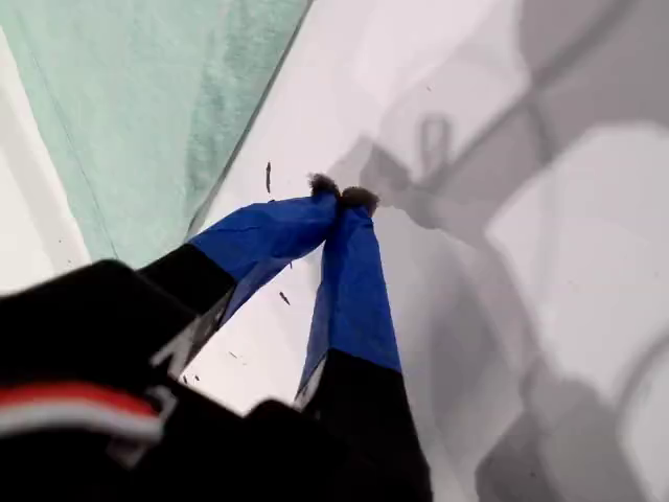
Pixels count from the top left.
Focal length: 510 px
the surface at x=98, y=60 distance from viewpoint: 25cm
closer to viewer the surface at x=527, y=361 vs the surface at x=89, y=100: the surface at x=527, y=361
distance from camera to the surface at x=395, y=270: 17cm
